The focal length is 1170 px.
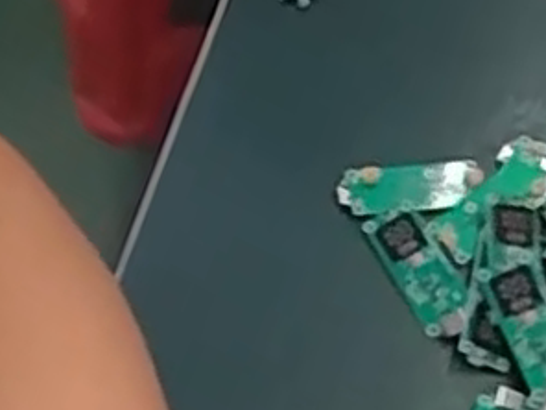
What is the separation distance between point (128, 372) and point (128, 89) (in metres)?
0.987

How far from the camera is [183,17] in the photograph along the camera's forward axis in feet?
3.813

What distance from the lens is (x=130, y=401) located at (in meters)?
0.330

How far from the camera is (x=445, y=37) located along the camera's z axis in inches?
19.69

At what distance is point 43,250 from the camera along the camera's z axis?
333 millimetres

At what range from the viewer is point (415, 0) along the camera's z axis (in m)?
0.497

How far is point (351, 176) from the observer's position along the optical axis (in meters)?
0.427

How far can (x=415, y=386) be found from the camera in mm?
397

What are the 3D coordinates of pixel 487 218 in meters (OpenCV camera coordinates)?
(0.075, 0.005, 0.416)

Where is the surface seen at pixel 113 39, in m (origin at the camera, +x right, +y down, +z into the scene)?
(-0.173, -0.179, 1.262)

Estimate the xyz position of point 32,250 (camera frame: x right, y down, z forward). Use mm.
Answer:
(-69, 13, 330)

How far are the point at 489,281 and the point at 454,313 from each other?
1.6cm

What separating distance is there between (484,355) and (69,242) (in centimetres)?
14.5

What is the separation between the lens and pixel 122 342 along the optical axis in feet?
1.108

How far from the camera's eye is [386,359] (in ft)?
1.346
